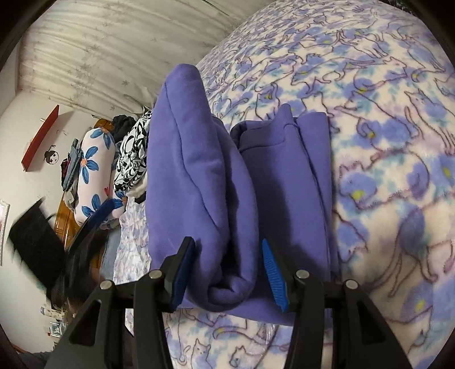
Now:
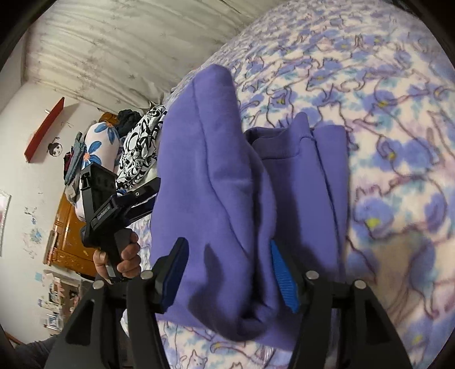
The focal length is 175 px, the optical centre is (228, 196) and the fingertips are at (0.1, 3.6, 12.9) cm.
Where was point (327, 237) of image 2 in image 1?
[314, 213]
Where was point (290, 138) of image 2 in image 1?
[276, 127]
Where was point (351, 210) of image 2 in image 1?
[337, 186]
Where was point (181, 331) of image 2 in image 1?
[183, 321]
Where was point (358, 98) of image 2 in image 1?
[338, 88]
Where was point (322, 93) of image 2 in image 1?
[306, 86]
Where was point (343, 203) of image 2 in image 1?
[328, 180]
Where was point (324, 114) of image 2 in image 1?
[308, 105]
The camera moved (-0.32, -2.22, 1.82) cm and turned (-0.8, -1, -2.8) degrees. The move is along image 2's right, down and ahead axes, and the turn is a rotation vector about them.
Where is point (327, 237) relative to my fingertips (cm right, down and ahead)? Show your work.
Same point in image 1: (314, 213)
Lens distortion: too large to triangulate
Depth by eye ≈ 13.8 cm
Right of the camera ≈ 9.0 cm
Down from the camera ≈ 3.8 cm
Offset = (right, down, depth) - fingertips = (9.0, 3.8, 13.8) - (0.1, 3.6, 12.9) = (8.9, 0.2, 0.9) cm
Would the fingertips close on that exact spot? no
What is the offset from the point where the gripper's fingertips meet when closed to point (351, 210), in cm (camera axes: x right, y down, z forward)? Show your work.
Same point in image 1: (337, 186)
Lens distortion: too large to triangulate
Depth by eye ≈ 14.5 cm
Right of the camera ≈ 12.6 cm
Down from the camera ≈ 1.5 cm
Offset = (right, down, depth) - fingertips = (12.6, 1.5, 14.5) - (0.1, 3.6, 12.9) = (12.5, -2.1, 1.6) cm
Would the fingertips close on that exact spot? no
